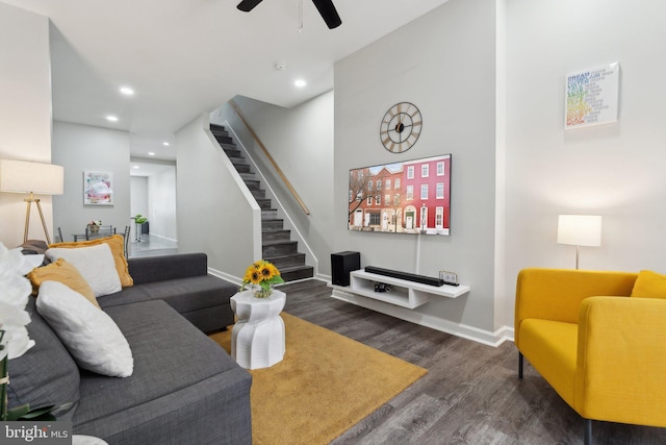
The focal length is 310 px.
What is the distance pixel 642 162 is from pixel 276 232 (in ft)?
15.0

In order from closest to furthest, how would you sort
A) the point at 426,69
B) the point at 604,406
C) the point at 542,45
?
1. the point at 604,406
2. the point at 542,45
3. the point at 426,69

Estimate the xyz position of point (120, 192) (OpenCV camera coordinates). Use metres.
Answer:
(-4.45, -0.63, 6.39)

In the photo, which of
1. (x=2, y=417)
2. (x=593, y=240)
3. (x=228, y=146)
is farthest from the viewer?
(x=228, y=146)

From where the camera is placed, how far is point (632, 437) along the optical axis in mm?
1522

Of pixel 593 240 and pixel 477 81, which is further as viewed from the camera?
pixel 477 81

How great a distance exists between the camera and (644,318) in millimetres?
1260

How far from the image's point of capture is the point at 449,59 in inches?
109

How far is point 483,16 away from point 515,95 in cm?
71

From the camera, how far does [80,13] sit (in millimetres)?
2787

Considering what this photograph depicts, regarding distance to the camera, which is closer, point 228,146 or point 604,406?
point 604,406

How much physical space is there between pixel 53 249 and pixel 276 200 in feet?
12.3

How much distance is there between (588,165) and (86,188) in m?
7.74

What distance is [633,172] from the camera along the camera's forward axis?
6.87 feet

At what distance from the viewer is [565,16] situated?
235 cm

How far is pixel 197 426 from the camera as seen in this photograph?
113 cm

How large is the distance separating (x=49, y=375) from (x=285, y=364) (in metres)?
1.48

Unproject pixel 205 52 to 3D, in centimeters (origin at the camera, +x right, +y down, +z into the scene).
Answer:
(-148, -196, 354)

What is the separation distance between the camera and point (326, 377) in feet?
6.75

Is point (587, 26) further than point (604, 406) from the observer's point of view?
Yes

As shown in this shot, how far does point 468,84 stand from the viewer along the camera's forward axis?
2.65 metres

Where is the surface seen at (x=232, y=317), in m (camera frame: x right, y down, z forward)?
(-0.96, 0.90, 2.92)

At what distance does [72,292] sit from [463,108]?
296cm
